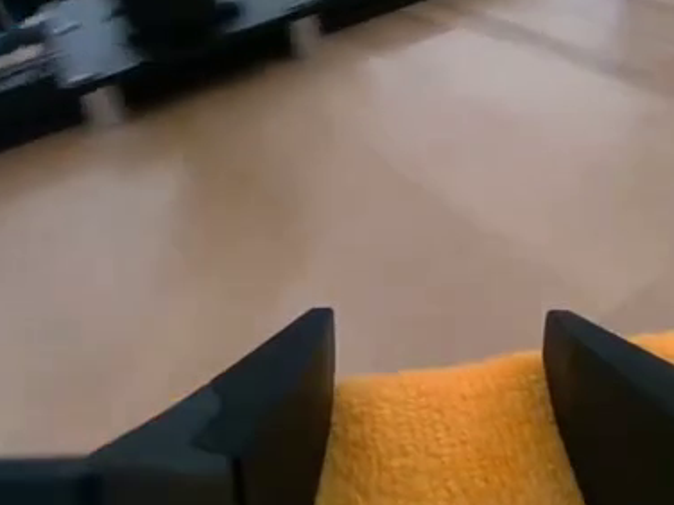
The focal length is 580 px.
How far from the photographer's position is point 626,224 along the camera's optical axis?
14.4cm

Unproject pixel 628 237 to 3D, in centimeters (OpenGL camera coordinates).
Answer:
(7.4, 0.4, -14.0)

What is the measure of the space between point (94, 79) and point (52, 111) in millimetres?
28

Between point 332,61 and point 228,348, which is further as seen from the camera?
point 332,61

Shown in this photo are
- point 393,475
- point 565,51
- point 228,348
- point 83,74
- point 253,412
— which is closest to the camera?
point 253,412

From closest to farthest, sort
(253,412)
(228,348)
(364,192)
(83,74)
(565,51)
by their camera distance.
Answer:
(253,412) → (228,348) → (364,192) → (565,51) → (83,74)

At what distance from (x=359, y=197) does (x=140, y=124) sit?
0.134 metres

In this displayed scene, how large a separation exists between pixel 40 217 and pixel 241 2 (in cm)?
15.8

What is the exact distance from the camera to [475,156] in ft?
0.615

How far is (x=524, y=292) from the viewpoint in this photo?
0.135 m

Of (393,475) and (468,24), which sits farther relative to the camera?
(468,24)

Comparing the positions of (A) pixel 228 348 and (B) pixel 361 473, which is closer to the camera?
(B) pixel 361 473

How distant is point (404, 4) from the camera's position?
1.101ft

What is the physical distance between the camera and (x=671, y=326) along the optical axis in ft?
0.379

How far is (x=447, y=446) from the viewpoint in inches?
3.74

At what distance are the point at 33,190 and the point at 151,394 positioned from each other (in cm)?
14.0

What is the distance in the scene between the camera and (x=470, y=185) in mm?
176

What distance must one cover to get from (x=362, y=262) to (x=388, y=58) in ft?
0.487

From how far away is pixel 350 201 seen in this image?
7.20 inches

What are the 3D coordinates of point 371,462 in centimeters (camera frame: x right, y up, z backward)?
(0.6, -3.4, -9.4)

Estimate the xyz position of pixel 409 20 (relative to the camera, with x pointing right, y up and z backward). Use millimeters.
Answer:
(40, 126, -311)

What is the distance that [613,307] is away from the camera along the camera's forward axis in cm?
12.4

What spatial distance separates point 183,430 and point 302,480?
29 millimetres
